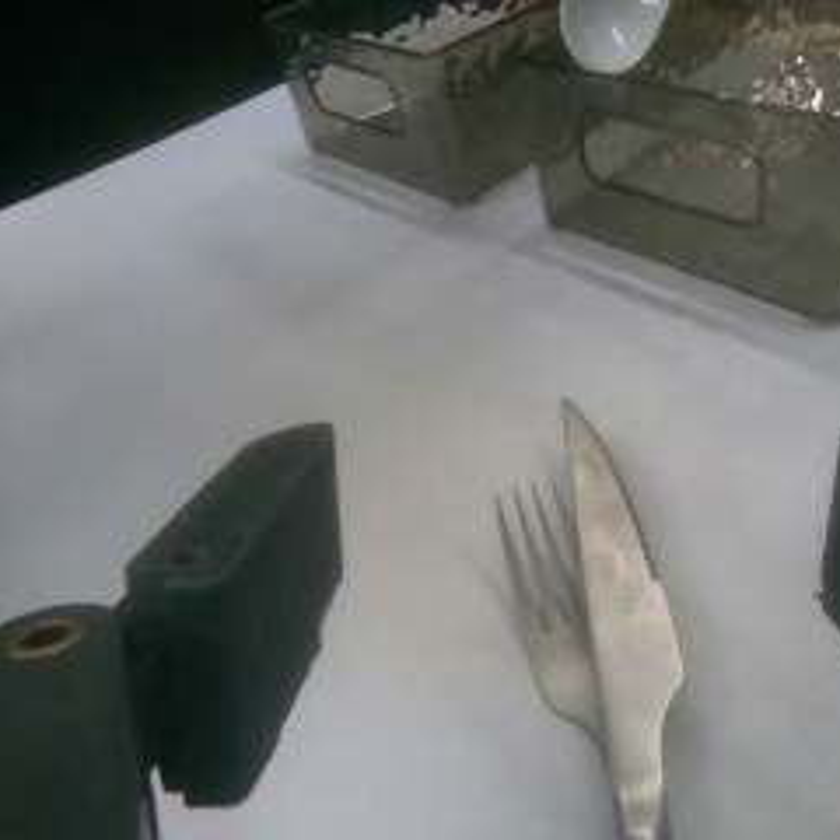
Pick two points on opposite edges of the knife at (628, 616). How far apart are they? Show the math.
Physical size ≈ 1.9 cm
Edge pixels: (588, 622), (665, 612)
Size in pixels = √((665 - 588)² + (622 - 612)²) = 78 px
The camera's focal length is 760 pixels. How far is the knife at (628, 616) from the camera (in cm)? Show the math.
Depth = focal length × physical size / size in pixels = 760 × 1.9 / 78 = 18.5 cm
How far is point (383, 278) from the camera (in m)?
0.350
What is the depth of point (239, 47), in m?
0.838
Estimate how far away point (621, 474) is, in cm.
24.1
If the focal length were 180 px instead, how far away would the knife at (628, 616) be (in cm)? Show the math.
Depth = focal length × physical size / size in pixels = 180 × 1.9 / 78 = 4.4 cm
